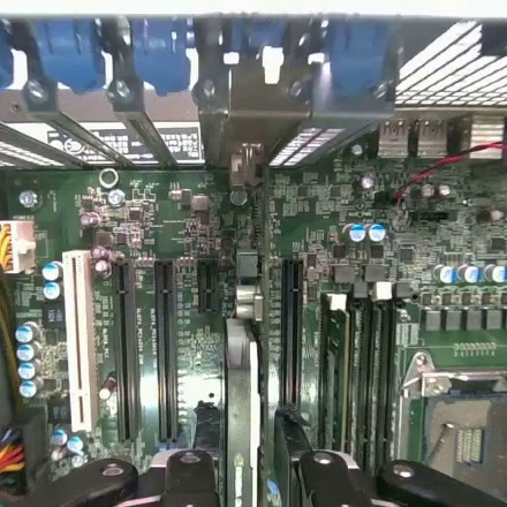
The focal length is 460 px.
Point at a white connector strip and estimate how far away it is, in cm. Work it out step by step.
Pixel: (76, 334)
Edge pixels: (76, 250), (85, 431)
Size in pixels = sqrt((85 - 76)**2 + (431 - 250)**2) = 181 px
Actual size ~ 8.6 cm
Depth = focal length * actual size / size in pixels = 460 * 8.6 / 181 = 21.9 cm
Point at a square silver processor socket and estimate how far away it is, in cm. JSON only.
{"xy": [470, 426], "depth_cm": 23.4}
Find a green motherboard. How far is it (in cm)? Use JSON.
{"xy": [194, 231], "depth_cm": 21.9}
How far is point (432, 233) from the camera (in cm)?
22.3
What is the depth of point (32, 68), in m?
0.10
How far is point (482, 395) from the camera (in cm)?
23.2
